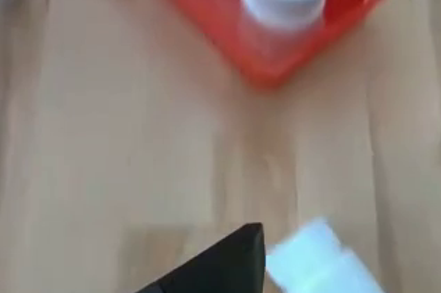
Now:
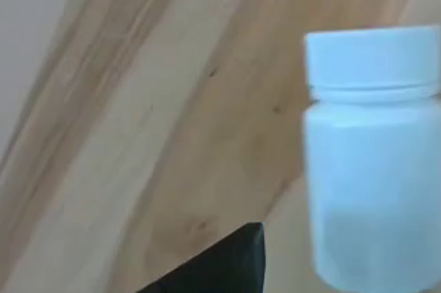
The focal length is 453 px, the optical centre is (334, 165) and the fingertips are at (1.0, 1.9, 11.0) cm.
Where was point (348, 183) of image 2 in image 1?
out of view
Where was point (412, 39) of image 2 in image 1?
[313, 230]
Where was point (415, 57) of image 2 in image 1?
[319, 235]
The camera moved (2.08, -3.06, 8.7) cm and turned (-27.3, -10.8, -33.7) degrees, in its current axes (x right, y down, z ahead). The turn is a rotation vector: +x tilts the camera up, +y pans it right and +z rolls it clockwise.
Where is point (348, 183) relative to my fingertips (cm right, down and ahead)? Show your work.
Same point in image 1: out of view, so can't triangulate
Depth ~ 11.3 cm
Right of the camera = (x - centre x) * depth / focal length = (348 - 334) * 11.3 / 453 = 0.3 cm
Down from the camera = (y - centre y) * depth / focal length = (183 - 165) * 11.3 / 453 = 0.4 cm
From the fingertips = (right, down, depth) - fingertips = (0.3, 0.4, 11.3) - (1.0, 1.9, 11.0) = (-0.7, -1.5, 0.3) cm
Would closing now pinch that exact spot? maybe
